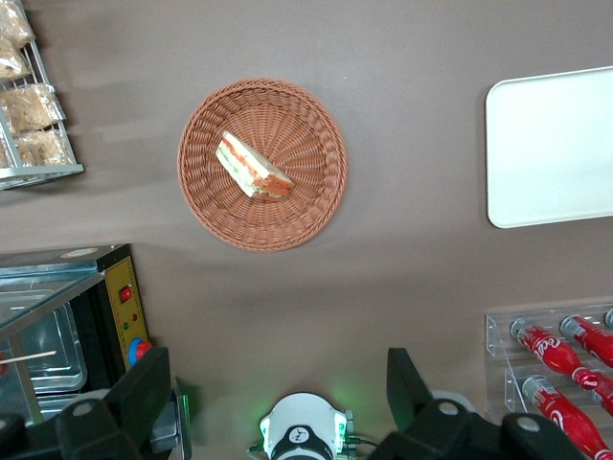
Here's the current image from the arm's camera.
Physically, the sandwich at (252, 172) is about 6 in in length.
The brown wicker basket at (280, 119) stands 2 in high.
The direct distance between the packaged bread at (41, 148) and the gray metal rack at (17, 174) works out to 5 in.
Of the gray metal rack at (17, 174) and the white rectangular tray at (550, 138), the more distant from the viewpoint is the white rectangular tray.
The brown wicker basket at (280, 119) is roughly 11 in across.
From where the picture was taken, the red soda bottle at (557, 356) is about 26 in away.
